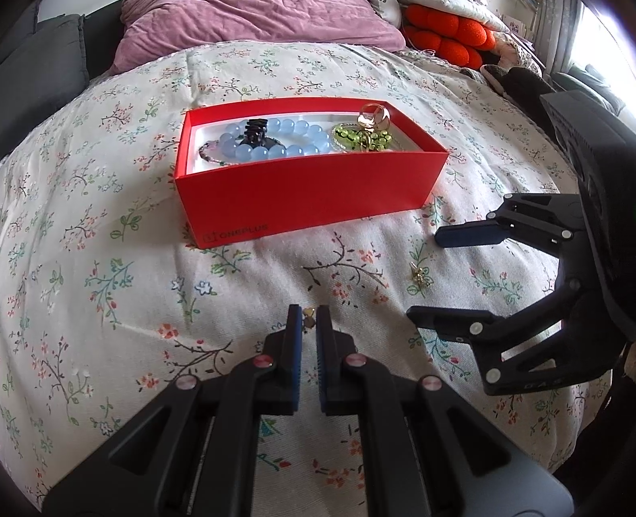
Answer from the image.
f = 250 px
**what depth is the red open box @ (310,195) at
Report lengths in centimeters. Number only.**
14.0

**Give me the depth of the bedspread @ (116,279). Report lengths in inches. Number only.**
4.7

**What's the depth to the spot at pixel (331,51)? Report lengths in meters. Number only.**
0.338

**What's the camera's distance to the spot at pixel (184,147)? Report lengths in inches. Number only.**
4.7

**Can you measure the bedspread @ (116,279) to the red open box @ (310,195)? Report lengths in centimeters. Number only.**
13.5

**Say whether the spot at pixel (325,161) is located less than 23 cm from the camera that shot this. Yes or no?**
Yes.

